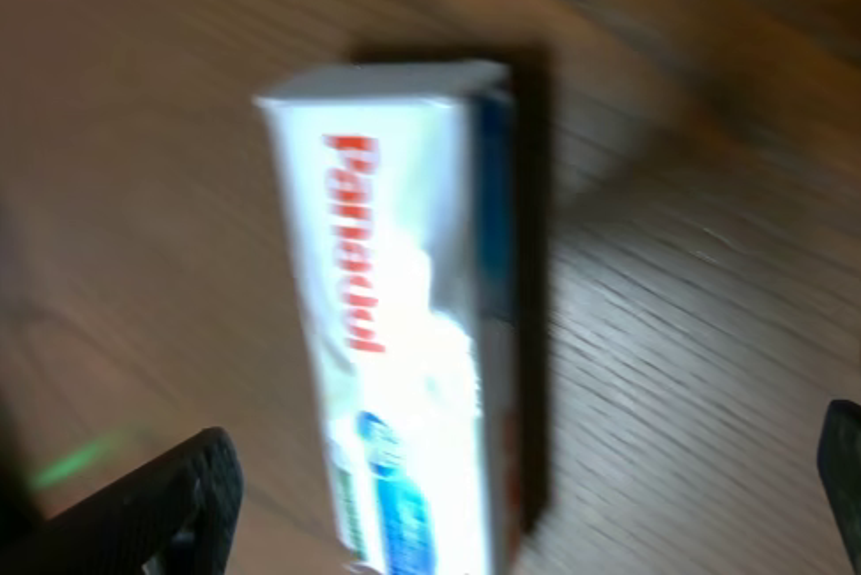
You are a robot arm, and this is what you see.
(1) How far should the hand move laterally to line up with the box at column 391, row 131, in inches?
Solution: Maybe 0.9 inches to the left.
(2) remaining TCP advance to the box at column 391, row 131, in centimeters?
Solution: The box at column 391, row 131: 3.6 centimeters.
